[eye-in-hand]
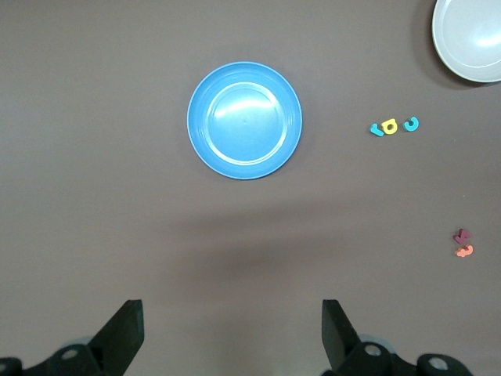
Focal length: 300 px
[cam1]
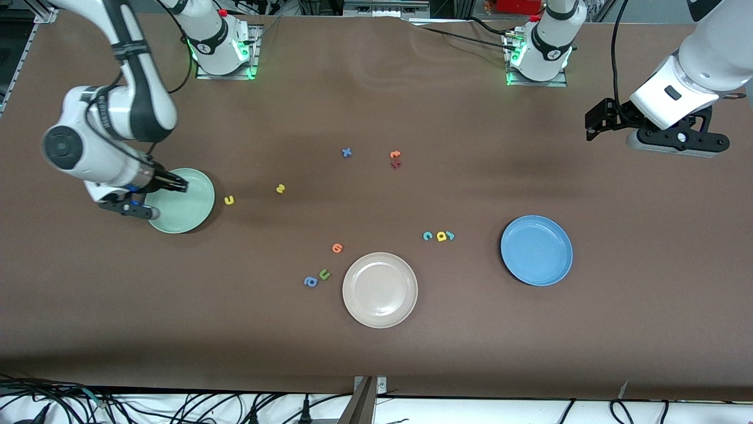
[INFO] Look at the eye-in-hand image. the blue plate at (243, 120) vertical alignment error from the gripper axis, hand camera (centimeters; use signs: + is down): -15
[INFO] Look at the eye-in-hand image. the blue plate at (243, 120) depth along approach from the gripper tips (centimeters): 39
